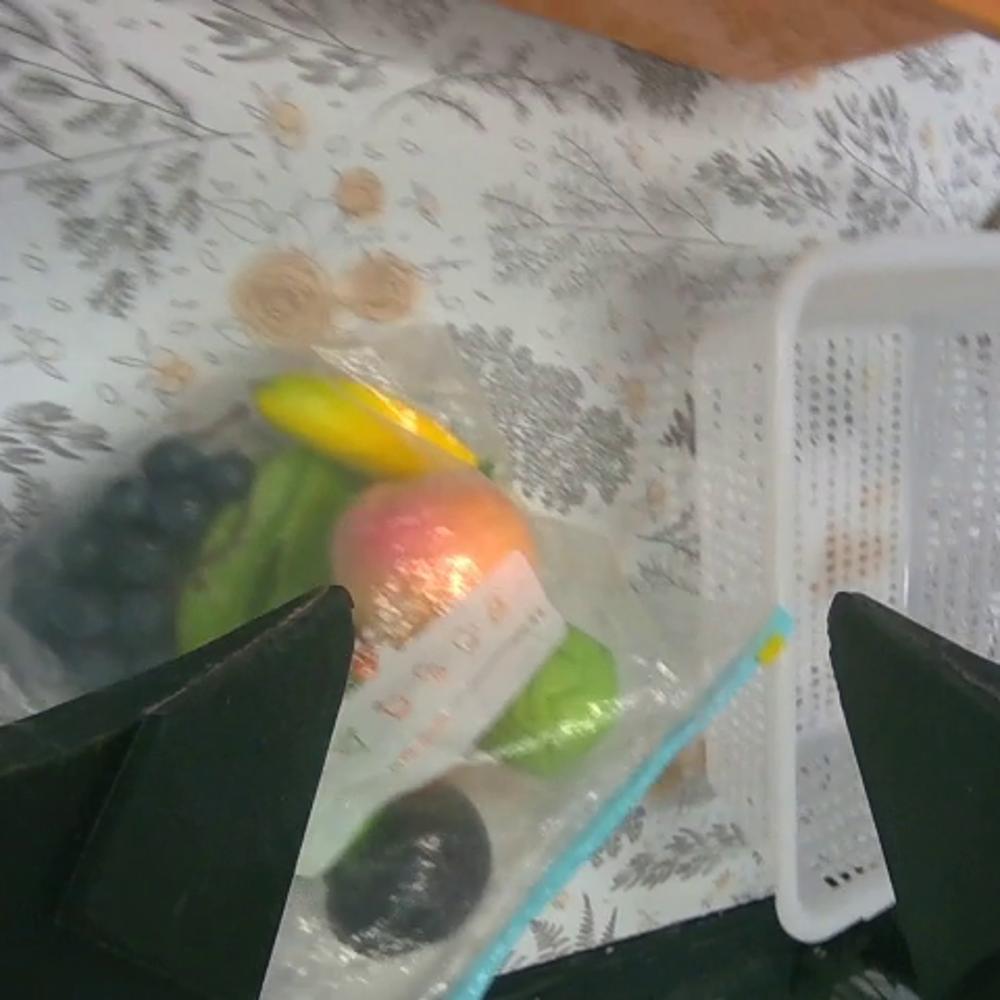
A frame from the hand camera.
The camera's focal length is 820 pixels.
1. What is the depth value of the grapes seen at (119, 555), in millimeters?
It's about 262 millimeters away.
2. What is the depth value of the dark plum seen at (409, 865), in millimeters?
It's about 289 millimeters away.
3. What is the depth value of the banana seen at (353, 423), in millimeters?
It's about 295 millimeters away.
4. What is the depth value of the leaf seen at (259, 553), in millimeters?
It's about 294 millimeters away.
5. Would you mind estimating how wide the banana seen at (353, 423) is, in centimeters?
I'd put it at 3 centimeters.
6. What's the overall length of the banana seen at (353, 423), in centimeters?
That's around 7 centimeters.
